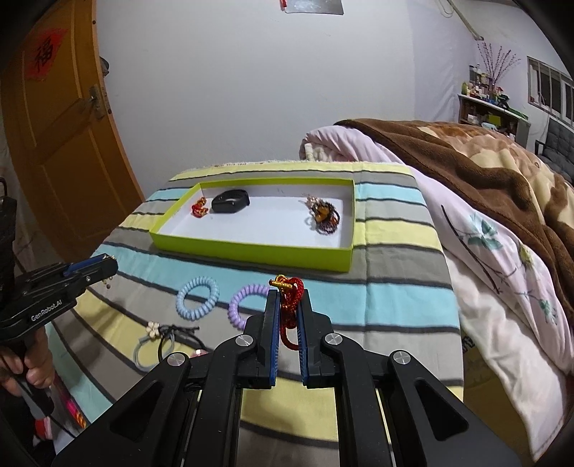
The surface at <249, 338> closer than 1 inch to the lens?
1: No
2: Yes
Answer:
1
Please tell me the depth of the surface at <226, 142> as seen from the camera.
1: 48.8 inches
2: 25.3 inches
Answer:
1
Estimate how far from the lens the surface at <460, 142> is.
1: 99.5 inches
2: 47.1 inches
3: 22.3 inches
4: 210.3 inches
Answer:
3
Checking: how far is the surface at <249, 338> from the surface at <172, 195>?
1: 12.0 inches
2: 18.4 inches
Answer:
2
